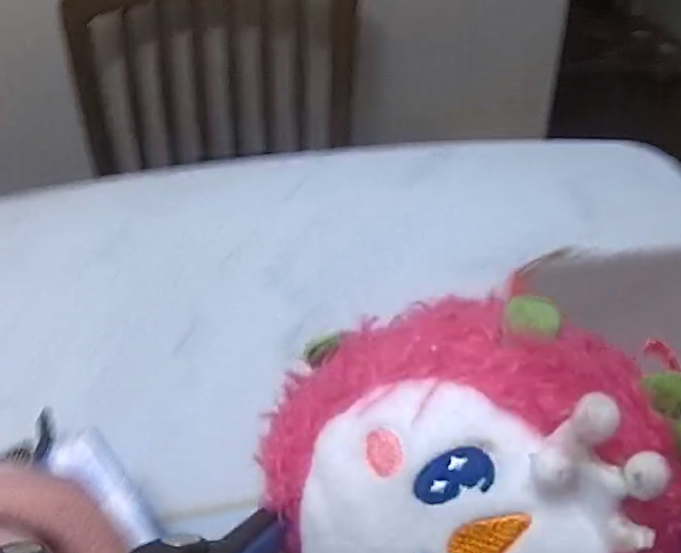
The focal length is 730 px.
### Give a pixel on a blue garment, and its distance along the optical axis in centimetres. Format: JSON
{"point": null, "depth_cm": null}

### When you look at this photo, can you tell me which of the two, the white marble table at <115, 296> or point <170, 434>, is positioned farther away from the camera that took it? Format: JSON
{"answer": "white marble table at <115, 296>"}

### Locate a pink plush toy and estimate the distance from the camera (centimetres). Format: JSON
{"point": [477, 521], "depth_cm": 11}

